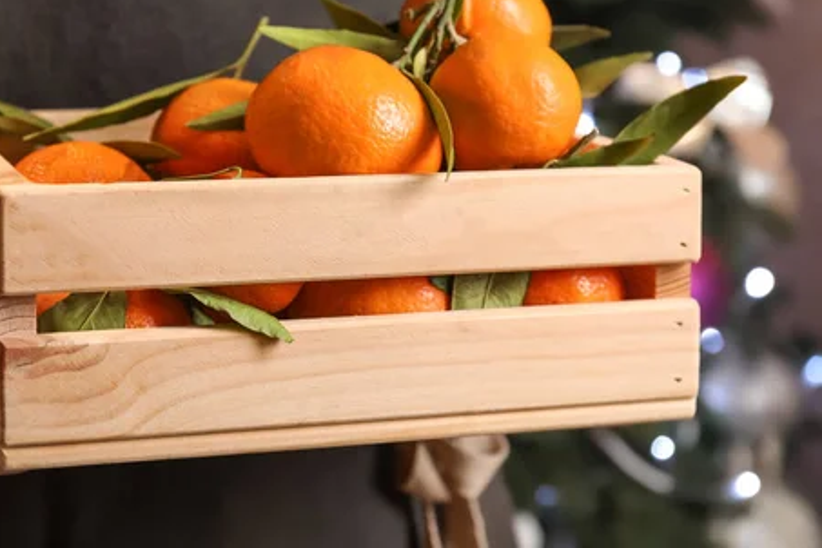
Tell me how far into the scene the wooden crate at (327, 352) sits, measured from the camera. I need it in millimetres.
From where the picture was taken, the wooden crate at (327, 352) is about 698 mm away.
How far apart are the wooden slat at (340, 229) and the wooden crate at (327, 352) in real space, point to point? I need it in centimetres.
A string stretched from the wooden slat at (340, 229) to the wooden crate at (327, 352) would measure 4.5 cm.
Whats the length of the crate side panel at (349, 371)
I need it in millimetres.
The estimate for the length of the crate side panel at (349, 371) is 246 mm.
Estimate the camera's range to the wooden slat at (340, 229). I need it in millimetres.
Relative to the camera, the wooden slat at (340, 229) sits at a depth of 693 mm.
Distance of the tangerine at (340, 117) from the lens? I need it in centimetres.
The tangerine at (340, 117) appears at a camera distance of 70.1 cm.
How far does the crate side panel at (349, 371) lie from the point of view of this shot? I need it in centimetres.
The depth of the crate side panel at (349, 371) is 70.1 cm.
